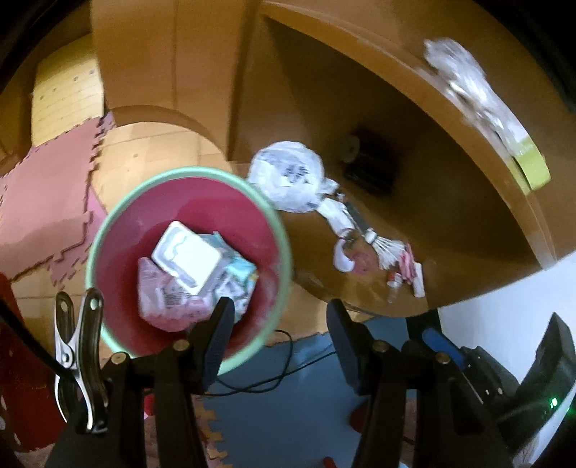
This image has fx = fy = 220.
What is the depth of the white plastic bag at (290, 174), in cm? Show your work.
Real span ≈ 15.5 cm
Opposite edges: (263, 148), (319, 203)
Apparent span = √((319 - 263)² + (203 - 148)²) = 78 px
Distance from the camera = focal length · real span / apparent span = 220 · 15.5 / 78 = 43.7 cm
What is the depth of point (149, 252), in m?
0.308
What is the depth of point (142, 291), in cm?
26.5
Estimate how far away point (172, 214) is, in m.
0.304
